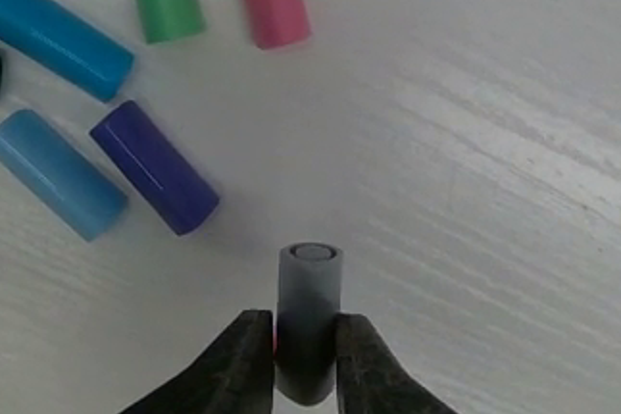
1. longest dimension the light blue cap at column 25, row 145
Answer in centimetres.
Based on the photo, the length of the light blue cap at column 25, row 145 is estimated at 3.1 centimetres.
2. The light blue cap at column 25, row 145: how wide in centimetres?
Edge to edge, the light blue cap at column 25, row 145 spans 1.2 centimetres.
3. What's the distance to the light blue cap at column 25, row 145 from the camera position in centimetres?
Along the camera's viewing axis, the light blue cap at column 25, row 145 is 15.6 centimetres out.
